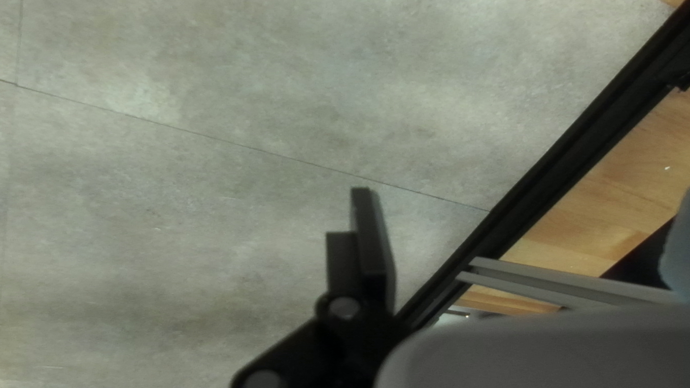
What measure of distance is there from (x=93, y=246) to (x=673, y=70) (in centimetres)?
36.5

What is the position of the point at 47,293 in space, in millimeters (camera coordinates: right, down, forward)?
(-217, 73, 381)

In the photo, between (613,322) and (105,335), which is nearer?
(613,322)

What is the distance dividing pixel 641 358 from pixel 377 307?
48 millimetres

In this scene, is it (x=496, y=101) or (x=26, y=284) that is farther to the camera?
(x=26, y=284)

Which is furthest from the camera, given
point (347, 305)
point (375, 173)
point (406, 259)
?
point (406, 259)

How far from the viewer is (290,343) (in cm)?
10.7

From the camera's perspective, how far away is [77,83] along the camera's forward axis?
0.881 ft

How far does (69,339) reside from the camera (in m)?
0.42

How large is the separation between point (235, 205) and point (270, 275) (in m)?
0.08

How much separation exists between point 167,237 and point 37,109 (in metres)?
0.12

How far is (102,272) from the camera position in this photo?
0.37 m

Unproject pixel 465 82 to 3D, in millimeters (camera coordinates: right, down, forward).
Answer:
(67, -63, 302)

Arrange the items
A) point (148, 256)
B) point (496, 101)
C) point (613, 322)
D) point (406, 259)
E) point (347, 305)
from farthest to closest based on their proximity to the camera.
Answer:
point (406, 259)
point (148, 256)
point (496, 101)
point (347, 305)
point (613, 322)

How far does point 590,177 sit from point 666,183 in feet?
0.21

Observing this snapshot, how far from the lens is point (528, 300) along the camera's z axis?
0.47 m

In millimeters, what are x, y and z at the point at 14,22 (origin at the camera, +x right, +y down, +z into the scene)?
(-153, -79, 242)

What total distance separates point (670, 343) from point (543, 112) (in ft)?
0.88

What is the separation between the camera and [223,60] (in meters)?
0.27

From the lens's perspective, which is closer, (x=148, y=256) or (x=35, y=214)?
(x=35, y=214)

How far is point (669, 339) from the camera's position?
0.08 metres

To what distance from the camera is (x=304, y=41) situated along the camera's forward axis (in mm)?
270

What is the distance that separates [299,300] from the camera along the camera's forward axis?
429 millimetres
